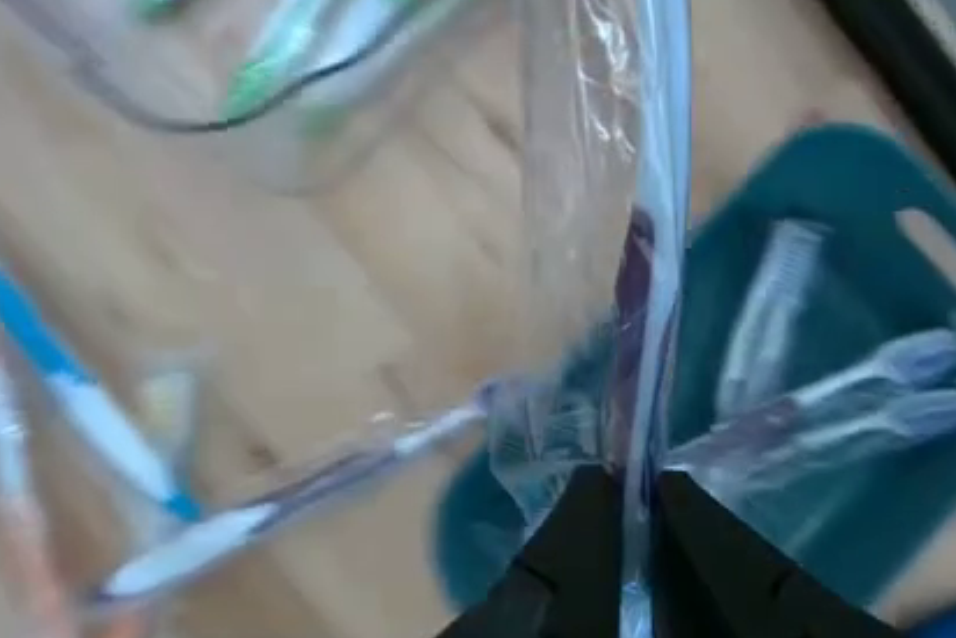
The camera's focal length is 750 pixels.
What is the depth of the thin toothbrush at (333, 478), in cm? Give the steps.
Physical size ≈ 16.8 cm
Edges: (90, 605), (487, 399)
Size in the image = √((487 − 90)² + (605 − 399)²) = 447 px
Distance from the camera = focal length × physical size / size in the image = 750 × 16.8 / 447 = 28.2 cm
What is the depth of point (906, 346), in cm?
28.2
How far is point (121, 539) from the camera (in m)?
0.283
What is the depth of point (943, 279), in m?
0.272
